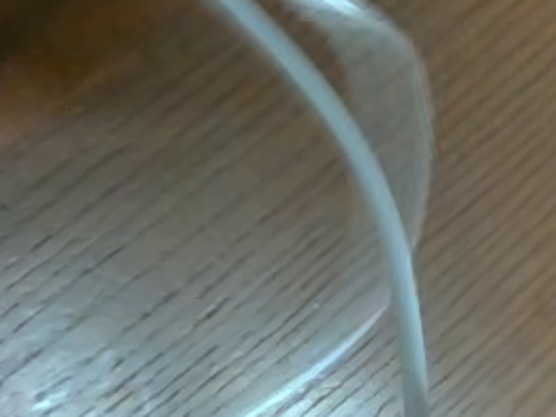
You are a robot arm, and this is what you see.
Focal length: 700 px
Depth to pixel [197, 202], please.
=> approx. 6 inches
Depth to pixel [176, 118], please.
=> approx. 6 inches
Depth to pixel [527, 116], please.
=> approx. 7 inches
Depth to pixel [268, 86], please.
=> approx. 6 inches
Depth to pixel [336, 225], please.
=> approx. 7 inches
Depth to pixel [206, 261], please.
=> approx. 6 inches
